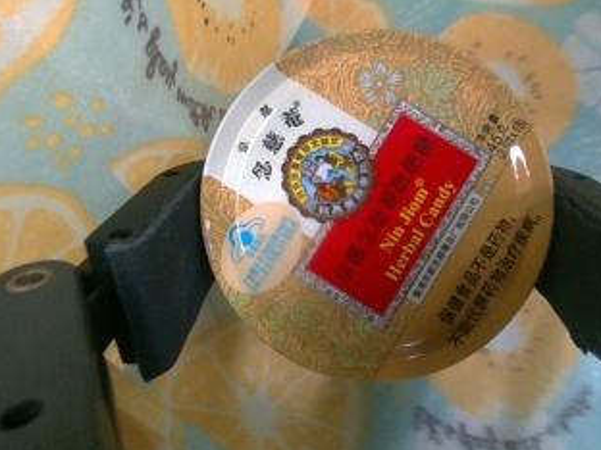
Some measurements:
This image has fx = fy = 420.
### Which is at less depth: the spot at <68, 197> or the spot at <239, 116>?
The spot at <239, 116>.

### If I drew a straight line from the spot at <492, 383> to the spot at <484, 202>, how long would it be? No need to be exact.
About 6 cm.

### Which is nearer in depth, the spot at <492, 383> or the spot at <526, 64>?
The spot at <492, 383>.

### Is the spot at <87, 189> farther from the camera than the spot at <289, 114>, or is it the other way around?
The spot at <87, 189>.

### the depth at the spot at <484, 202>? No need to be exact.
About 7 cm.

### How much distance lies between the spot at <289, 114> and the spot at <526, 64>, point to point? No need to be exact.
About 9 cm.

